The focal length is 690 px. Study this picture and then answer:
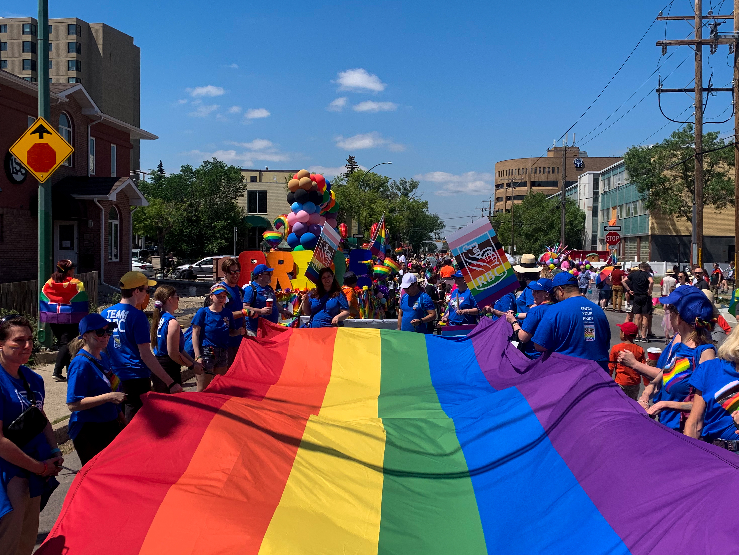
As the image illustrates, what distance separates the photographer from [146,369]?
636cm

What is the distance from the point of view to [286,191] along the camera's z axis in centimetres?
7641

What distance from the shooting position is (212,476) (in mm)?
4412

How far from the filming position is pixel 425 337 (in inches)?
359

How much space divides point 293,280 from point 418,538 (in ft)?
45.9

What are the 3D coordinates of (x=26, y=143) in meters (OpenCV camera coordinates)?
(-4.97, -1.94, 10.30)

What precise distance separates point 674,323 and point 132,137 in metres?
36.6

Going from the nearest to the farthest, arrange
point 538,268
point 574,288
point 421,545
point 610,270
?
point 421,545 < point 574,288 < point 538,268 < point 610,270

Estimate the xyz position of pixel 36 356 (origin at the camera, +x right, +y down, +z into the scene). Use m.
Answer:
(-5.84, 1.40, 12.32)

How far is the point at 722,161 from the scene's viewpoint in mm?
56168

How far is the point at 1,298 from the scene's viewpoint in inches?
558

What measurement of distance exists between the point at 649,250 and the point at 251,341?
60.5 metres

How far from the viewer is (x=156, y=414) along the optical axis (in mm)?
4968

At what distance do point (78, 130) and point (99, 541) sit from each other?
93.8ft

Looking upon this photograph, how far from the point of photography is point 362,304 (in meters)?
16.7

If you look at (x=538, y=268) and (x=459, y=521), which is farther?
(x=538, y=268)

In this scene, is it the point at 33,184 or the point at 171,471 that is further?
the point at 33,184

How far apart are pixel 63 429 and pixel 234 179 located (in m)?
52.8

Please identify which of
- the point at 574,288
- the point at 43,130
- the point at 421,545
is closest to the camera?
the point at 421,545

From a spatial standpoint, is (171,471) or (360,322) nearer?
(171,471)

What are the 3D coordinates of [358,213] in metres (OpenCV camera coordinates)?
(-1.04, -6.15, 66.33)

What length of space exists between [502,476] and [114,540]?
8.11 feet

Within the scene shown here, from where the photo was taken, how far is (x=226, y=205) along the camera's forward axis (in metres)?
57.9
